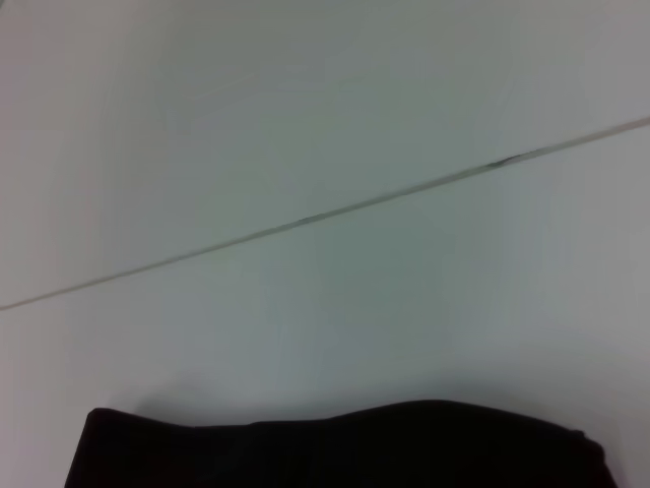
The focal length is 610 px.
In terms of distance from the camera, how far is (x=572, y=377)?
0.23 m

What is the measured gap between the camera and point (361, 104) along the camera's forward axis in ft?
1.25

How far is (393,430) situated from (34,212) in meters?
0.41

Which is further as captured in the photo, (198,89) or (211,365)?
(198,89)

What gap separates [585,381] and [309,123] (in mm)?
239

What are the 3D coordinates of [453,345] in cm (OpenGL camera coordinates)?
(5.2, -4.3, -26.4)

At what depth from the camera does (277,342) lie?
318mm

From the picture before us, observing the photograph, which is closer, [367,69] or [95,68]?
[367,69]

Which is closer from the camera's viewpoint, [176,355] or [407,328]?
[407,328]

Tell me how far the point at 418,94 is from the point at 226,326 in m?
0.17

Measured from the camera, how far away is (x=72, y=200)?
51.2 cm

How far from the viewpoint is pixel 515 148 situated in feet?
0.98

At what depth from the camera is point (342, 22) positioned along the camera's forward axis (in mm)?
437

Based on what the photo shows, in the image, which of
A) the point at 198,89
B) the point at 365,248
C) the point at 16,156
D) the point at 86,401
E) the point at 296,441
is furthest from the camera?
the point at 16,156

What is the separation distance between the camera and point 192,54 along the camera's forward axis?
0.53 meters

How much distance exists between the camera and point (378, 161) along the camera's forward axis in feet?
1.14

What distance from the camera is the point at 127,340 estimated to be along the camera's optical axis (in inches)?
15.07

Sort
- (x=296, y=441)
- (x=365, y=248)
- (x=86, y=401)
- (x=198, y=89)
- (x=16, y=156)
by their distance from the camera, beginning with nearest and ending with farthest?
1. (x=296, y=441)
2. (x=365, y=248)
3. (x=86, y=401)
4. (x=198, y=89)
5. (x=16, y=156)

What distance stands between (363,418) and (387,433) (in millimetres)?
14

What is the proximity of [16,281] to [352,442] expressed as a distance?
352mm

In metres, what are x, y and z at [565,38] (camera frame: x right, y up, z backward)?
(0.120, 0.107, -0.320)

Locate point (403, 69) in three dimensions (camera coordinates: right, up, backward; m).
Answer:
(0.044, 0.107, -0.376)

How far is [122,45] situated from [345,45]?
30.8 centimetres
